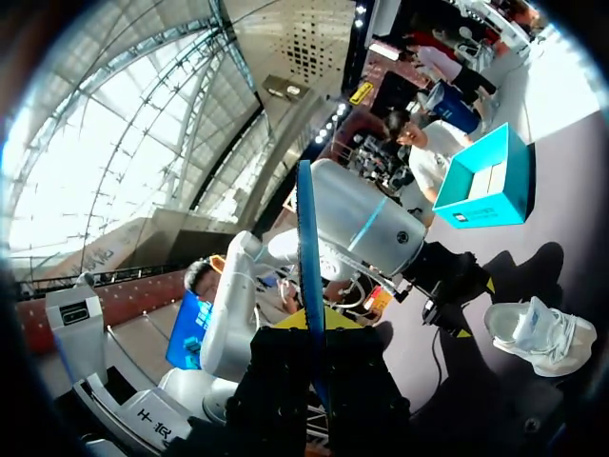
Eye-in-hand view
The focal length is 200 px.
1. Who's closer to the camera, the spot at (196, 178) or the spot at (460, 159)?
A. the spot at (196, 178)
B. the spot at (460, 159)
B
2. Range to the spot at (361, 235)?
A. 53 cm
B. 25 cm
B
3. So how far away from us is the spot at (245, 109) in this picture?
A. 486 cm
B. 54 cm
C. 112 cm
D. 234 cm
A
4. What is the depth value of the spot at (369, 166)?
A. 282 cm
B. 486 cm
B
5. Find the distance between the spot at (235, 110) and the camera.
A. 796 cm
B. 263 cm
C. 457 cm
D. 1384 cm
C
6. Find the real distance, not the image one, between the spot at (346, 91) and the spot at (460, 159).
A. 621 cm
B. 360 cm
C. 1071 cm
A
